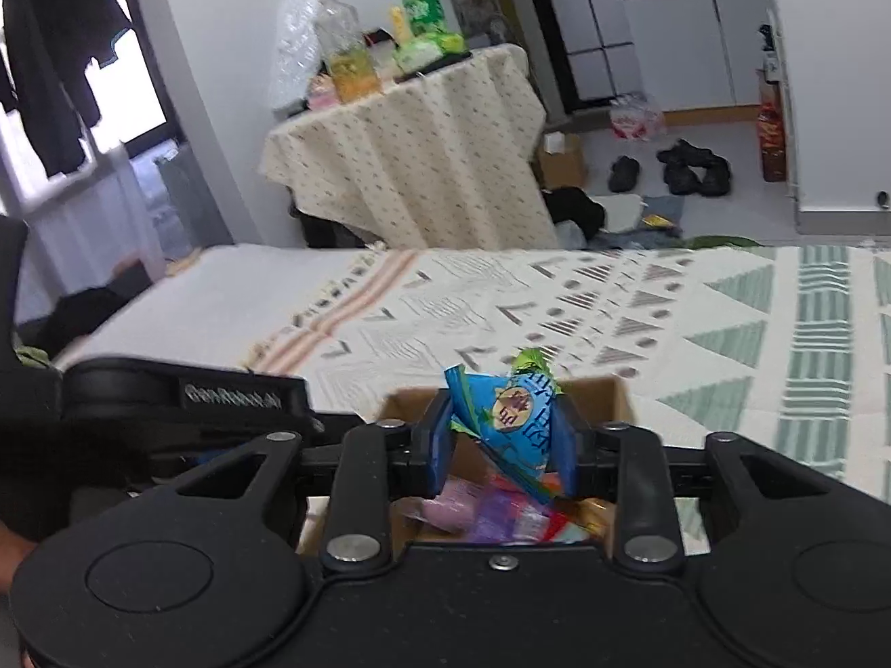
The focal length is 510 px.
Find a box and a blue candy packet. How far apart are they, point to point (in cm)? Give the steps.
Box: pixel (562, 169), depth ≈ 207.0 cm
Blue candy packet: pixel (506, 414), depth ≈ 12.7 cm
Offset in the image plane ≈ 55.6 cm
Depth offset = 207.0 - 12.7 = 194.3 cm
Distance = √(offset in the image plane² + depth offset²) = √(55.6² + 194.3²) = 202.1 cm
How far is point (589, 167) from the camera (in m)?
2.28
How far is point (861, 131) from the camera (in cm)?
109.7
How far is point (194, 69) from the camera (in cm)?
134.5
